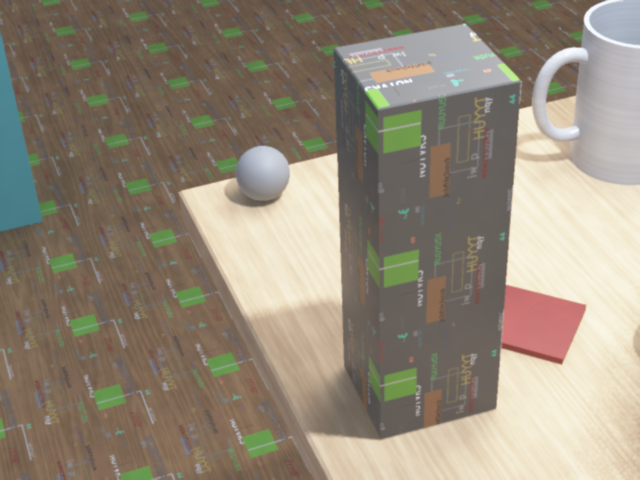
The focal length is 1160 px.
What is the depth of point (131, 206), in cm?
216.2
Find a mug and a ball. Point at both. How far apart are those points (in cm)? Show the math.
Mug: pixel (601, 95), depth: about 82.0 cm
Ball: pixel (262, 173), depth: about 82.5 cm
Offset in the image plane: about 24.7 cm
Depth offset = 82.5 - 82.0 = 0.5 cm
Distance = sqrt(offset in the image plane^2 + depth offset^2) = sqrt(24.7^2 + 0.5^2) = 24.7 cm
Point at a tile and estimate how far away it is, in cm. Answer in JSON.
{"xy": [539, 324], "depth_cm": 72.4}
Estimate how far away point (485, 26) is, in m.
2.700
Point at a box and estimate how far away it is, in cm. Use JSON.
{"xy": [424, 222], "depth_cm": 57.4}
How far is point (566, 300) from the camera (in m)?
0.741
